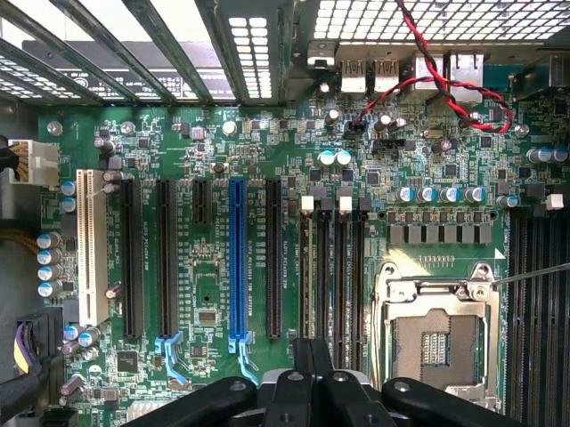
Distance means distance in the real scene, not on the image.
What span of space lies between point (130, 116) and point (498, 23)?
19.1 centimetres

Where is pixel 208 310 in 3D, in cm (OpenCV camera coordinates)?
(-4.5, 5.5, 20.7)

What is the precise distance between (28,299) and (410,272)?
0.725 ft

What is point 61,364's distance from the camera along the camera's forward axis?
0.661 ft

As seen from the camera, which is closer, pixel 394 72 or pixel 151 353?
pixel 394 72

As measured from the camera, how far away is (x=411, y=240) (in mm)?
201

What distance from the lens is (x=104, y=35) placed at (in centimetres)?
12.1

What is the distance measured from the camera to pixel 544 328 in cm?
20.8

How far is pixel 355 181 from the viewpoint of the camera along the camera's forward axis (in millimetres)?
206

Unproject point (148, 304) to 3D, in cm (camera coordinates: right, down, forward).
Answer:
(-8.0, 5.1, 20.6)

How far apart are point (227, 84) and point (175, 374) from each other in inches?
6.55

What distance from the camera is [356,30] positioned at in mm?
157

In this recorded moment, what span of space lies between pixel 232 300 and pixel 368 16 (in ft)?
0.508

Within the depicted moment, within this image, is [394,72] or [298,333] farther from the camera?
[298,333]

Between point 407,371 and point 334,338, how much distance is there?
0.048 metres

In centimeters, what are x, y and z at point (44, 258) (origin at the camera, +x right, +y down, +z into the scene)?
(-13.5, 2.3, 19.5)

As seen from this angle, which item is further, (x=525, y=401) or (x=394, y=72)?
(x=525, y=401)

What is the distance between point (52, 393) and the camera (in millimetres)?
197

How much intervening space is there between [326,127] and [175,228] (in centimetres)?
10.5

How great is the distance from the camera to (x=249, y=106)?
204 mm

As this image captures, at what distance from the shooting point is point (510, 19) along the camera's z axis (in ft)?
0.480
